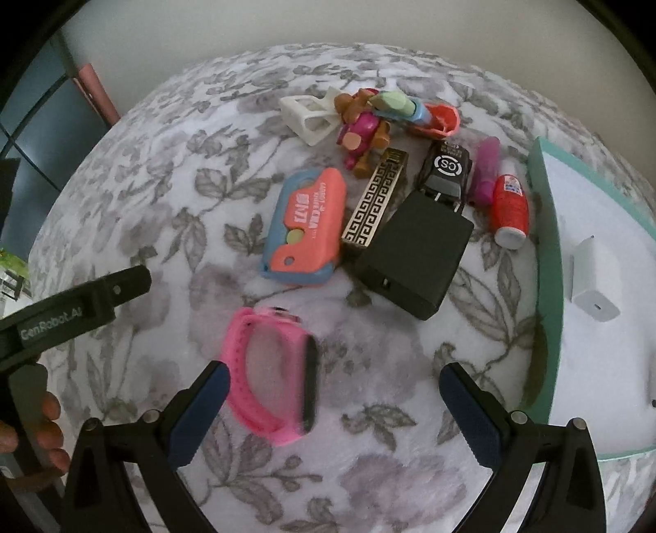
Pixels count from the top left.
Length of the straight line joining pixel (433,298) and pixel (238,362)?
(A) 0.205 m (B) 0.050 m (C) 0.101 m (D) 0.415 m
Answer: (C)
camera to pixel (541,363) distance pls
(A) 0.315 m (B) 0.139 m (C) 0.092 m (D) 0.209 m
Answer: (C)
Checking: how far is pixel (238,362) from my camera right now?
(A) 0.239 m (B) 0.124 m
Answer: (B)
How far apart, point to point, are pixel (404,142) and pixel (193,420)?
(A) 0.221 m (B) 0.065 m (C) 0.407 m (D) 0.120 m
Answer: (A)
